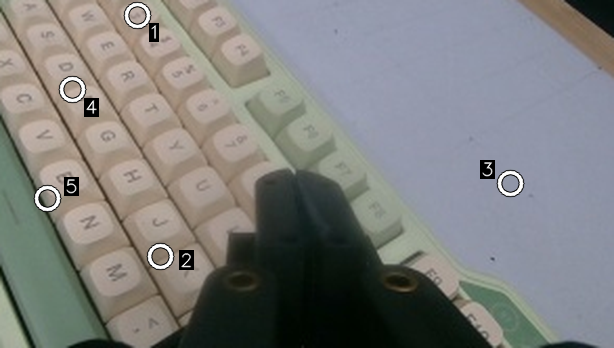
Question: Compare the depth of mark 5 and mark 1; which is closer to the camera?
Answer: mark 5

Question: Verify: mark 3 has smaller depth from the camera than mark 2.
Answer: No.

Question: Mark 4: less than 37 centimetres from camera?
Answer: Yes.

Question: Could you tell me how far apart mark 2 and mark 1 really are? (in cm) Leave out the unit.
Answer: 10.8

